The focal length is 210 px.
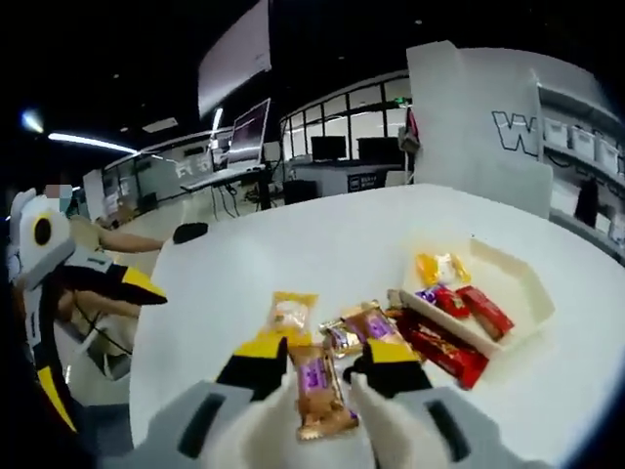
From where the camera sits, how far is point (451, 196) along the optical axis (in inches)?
27.56

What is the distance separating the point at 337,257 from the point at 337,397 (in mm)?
222

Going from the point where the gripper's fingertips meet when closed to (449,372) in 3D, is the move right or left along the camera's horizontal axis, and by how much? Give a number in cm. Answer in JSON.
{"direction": "right", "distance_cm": 9.4}

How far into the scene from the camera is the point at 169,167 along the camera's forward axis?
4596 millimetres

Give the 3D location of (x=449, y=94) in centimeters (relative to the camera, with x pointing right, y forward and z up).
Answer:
(147.7, 153.6, 176.6)

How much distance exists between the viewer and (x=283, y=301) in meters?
0.204

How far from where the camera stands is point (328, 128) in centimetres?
427.2

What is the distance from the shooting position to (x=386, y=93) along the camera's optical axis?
278.7 centimetres

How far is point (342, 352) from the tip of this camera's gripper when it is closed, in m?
0.044

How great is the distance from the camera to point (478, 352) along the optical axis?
0.394 ft

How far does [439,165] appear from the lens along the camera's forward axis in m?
2.017

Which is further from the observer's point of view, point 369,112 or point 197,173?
point 197,173

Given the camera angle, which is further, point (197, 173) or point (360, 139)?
point (197, 173)

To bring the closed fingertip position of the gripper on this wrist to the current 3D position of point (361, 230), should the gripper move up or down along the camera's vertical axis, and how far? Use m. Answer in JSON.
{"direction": "up", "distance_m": 0.088}

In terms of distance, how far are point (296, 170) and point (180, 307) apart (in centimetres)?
277.1

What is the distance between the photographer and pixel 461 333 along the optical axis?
13.2 centimetres

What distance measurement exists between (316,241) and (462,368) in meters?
0.300

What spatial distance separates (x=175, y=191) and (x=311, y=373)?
268.86 inches

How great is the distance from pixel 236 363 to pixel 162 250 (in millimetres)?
459

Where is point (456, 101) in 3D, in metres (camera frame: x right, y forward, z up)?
(1.536, 1.522, 1.664)

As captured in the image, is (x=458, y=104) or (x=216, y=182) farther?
(x=458, y=104)

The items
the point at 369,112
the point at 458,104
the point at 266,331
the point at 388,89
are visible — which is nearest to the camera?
the point at 266,331

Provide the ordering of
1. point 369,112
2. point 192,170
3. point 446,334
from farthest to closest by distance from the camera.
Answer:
point 192,170 > point 369,112 > point 446,334

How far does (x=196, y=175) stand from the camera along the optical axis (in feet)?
17.035

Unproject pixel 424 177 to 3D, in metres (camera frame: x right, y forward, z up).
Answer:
(1.272, 2.238, 0.861)

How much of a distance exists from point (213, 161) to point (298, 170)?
4.344 metres

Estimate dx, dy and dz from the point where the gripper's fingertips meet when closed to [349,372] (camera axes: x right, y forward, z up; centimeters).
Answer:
(1.0, 1.2, -4.5)
